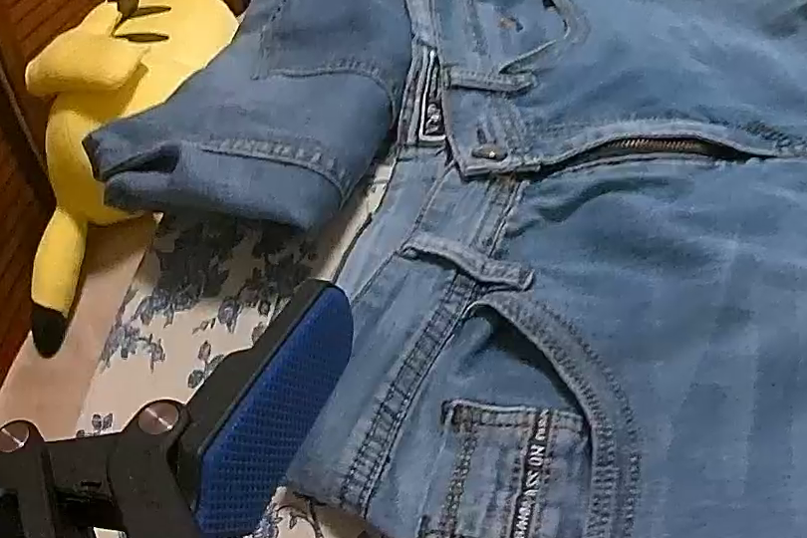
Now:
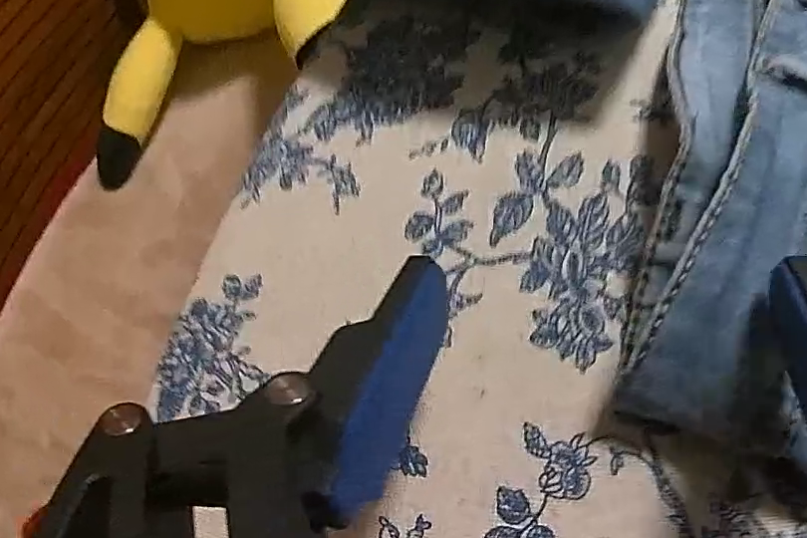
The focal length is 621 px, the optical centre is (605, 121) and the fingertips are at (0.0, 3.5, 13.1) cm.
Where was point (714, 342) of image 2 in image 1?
[333, 455]
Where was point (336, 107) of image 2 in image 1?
[153, 299]
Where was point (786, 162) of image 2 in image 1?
[390, 325]
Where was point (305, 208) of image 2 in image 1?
[135, 371]
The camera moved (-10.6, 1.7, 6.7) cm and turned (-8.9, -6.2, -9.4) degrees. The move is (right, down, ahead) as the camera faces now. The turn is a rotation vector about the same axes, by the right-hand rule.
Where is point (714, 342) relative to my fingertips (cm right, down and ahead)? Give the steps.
In image 1: (333, 455)
Lens distortion: too large to triangulate
Depth ≈ 12.3 cm
Right of the camera ≈ 2.3 cm
Down from the camera ≈ 4.6 cm
Offset = (right, down, depth) - fingertips = (2.3, 4.6, 12.3) - (0.0, 3.5, 13.1) = (2.3, 1.1, -0.8) cm
Between the fingers? maybe
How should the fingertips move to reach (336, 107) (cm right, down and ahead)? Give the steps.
In image 1: (153, 299)
Lens distortion: too large to triangulate
Depth ≈ 18.5 cm
Right of the camera ≈ -8.6 cm
Down from the camera ≈ -0.5 cm
Offset = (right, down, depth) - fingertips = (-8.6, -0.5, 18.5) - (0.0, 3.5, 13.1) = (-8.6, -4.0, 5.4) cm
Between the fingers? no
